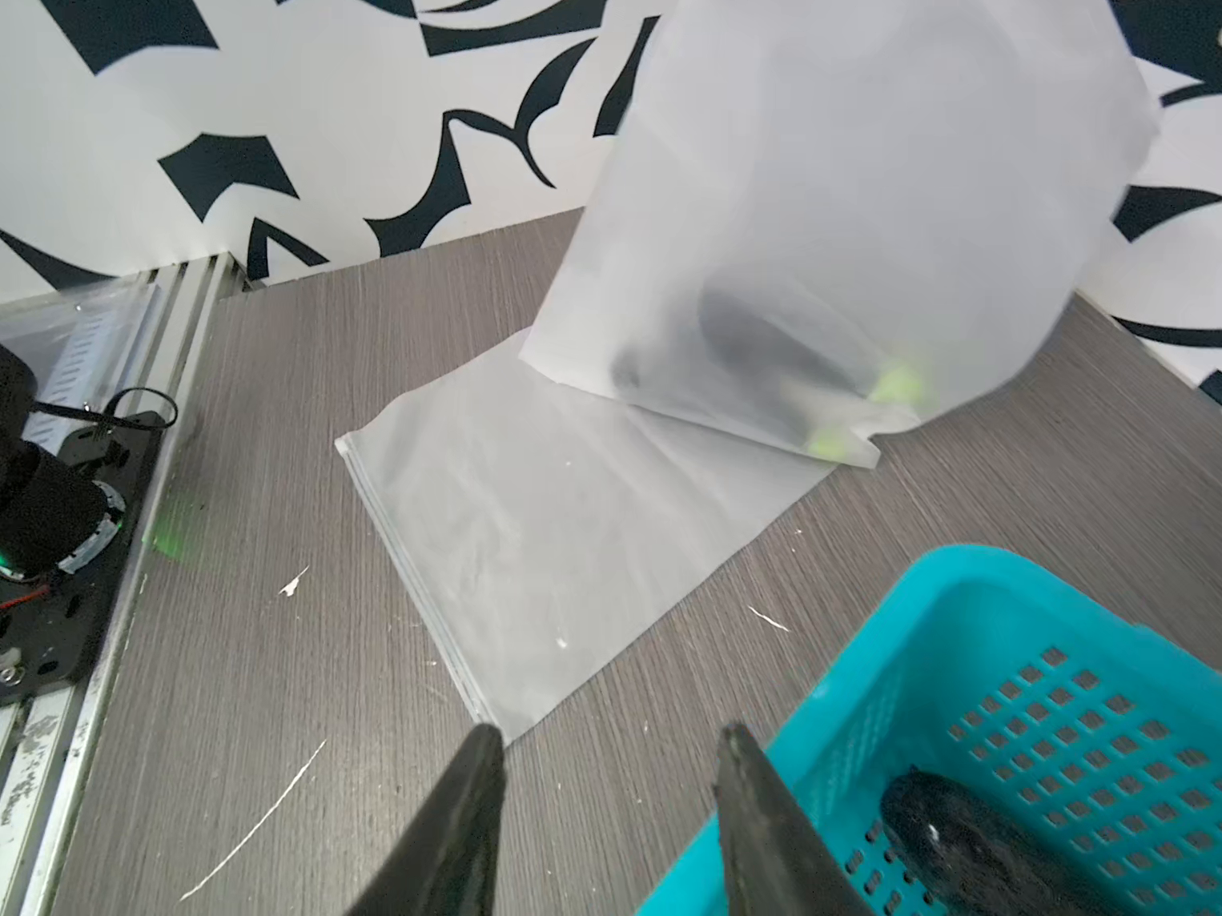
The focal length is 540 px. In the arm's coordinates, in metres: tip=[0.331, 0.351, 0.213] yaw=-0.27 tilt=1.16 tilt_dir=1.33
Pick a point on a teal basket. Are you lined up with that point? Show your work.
Teal basket: pixel (996, 684)
Where the gripper would land, going straight down: (656, 854)
Error right in the picture ≈ 0.138 m
Error up in the picture ≈ 0.048 m
Picture right, in the arm's axes = (cos(yaw), sin(yaw)) = (cos(-0.27), sin(-0.27)) = (0.964, -0.267)
Picture up, in the arm's axes = (-sin(yaw), cos(yaw)) = (0.267, 0.964)
Move = error right * picture right + error up * picture up = 0.138 * (0.964, -0.267) + 0.048 * (0.267, 0.964) = (0.146, 0.009) m
Goal = tip + move = (0.331, 0.351) + (0.146, 0.009) = (0.477, 0.360) m
Length of the move = sqrt(0.146^2 + 0.009^2) = 0.146 m
Lined up (within 0.02 m)? 0.146 >= 0.02, so no
